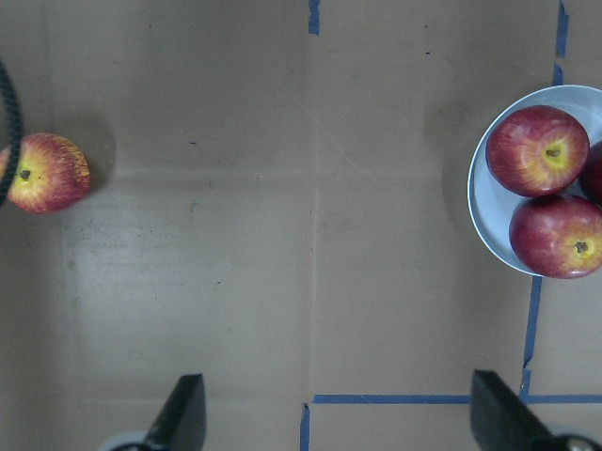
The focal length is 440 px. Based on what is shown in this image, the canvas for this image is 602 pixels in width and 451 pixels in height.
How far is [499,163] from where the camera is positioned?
379mm

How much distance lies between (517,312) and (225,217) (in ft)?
1.047

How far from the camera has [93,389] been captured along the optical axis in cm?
46.2

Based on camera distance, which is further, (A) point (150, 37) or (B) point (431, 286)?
(B) point (431, 286)

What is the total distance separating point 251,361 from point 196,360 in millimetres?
58

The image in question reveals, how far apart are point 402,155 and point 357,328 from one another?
183mm

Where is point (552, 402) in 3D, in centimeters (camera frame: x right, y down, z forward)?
(27.5, 19.3, 47.7)

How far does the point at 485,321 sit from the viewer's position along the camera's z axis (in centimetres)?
45.8

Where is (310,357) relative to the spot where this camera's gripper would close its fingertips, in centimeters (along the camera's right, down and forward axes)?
(-0.3, 8.0, 30.0)

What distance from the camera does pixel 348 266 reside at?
44.4cm

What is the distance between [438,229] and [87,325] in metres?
0.373

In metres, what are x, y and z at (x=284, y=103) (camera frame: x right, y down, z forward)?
(-0.017, -0.117, 0.415)

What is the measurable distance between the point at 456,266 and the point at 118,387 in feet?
1.236

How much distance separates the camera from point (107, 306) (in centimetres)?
44.6

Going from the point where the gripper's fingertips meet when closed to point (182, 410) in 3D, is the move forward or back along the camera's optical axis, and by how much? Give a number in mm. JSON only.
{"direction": "back", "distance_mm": 39}

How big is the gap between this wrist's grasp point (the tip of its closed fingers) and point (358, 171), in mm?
293

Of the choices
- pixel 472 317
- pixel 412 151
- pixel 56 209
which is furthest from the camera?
pixel 472 317

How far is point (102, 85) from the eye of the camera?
16.09 inches

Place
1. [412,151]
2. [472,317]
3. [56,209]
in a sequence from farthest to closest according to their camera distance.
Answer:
[472,317] > [412,151] > [56,209]

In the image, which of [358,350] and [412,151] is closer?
[412,151]

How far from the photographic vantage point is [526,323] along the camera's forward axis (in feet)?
1.508

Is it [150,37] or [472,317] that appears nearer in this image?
[150,37]

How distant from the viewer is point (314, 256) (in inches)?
17.40

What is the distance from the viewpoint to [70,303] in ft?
1.459

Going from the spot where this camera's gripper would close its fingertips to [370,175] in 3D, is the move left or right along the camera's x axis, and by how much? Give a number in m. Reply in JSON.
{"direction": "right", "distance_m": 0.054}

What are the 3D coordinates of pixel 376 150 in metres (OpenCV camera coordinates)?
(0.072, -0.074, 0.424)

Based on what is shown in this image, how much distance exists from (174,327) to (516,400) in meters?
0.385
